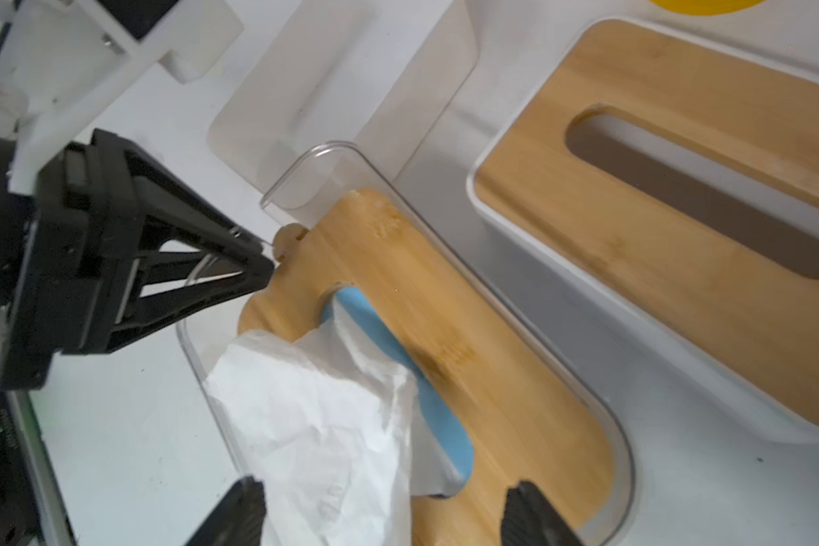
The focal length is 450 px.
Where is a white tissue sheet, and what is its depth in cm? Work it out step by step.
Pixel: (319, 400)
Edges: (294, 506), (415, 385)
Span in pixels = √((415 - 294)² + (506 - 385)²) = 171 px
Real span ≈ 6.4 cm
Distance = focal length · real span / span in pixels = 450 · 6.4 / 171 = 16.8 cm
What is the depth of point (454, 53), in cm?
30.2
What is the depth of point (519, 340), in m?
0.178
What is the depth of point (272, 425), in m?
0.178
